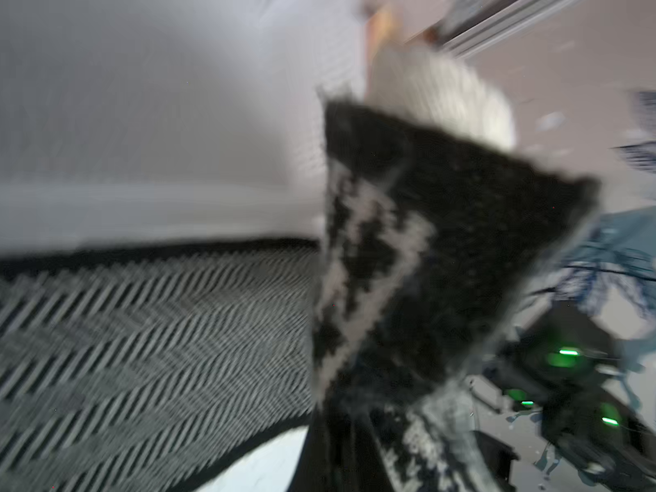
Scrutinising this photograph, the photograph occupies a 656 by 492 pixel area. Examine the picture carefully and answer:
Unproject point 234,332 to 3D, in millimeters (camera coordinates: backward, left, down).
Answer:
(-279, 93, 80)

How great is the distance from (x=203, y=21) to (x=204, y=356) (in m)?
0.30

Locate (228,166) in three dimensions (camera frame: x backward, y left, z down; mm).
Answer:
(-285, 101, -76)

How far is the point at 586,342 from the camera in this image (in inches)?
10.21

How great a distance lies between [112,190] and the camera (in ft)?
0.71

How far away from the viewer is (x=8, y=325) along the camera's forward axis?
17.6 centimetres

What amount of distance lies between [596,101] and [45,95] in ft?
2.65

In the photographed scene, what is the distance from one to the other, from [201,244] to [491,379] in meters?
0.33

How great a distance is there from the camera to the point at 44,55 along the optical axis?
0.636 ft

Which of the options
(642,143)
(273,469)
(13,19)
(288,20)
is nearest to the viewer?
(13,19)

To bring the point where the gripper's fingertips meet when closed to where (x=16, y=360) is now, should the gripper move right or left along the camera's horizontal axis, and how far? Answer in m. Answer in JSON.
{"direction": "left", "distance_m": 0.195}

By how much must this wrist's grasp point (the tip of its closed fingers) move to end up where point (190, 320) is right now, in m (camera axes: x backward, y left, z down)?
(-0.154, 0.125, 0.013)

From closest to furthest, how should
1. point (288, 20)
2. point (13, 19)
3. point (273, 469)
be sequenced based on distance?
point (13, 19) < point (273, 469) < point (288, 20)

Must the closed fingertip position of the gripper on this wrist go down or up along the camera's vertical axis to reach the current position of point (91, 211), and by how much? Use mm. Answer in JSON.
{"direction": "up", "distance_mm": 72}

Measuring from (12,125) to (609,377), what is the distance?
0.50m

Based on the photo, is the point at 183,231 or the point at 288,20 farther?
the point at 288,20

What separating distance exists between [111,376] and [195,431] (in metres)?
0.08

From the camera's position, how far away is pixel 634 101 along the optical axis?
485 millimetres

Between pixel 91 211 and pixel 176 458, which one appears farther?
pixel 176 458

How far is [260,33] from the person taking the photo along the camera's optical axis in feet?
1.04

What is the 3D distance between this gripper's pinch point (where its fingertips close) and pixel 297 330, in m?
0.25

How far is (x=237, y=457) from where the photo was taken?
27.2 cm

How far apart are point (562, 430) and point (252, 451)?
0.31 meters

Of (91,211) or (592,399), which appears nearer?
(91,211)

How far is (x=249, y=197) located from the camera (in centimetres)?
30.1

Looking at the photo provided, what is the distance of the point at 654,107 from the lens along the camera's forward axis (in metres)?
0.47

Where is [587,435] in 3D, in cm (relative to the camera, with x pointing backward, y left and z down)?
(-26.3, -25.3, 17.2)
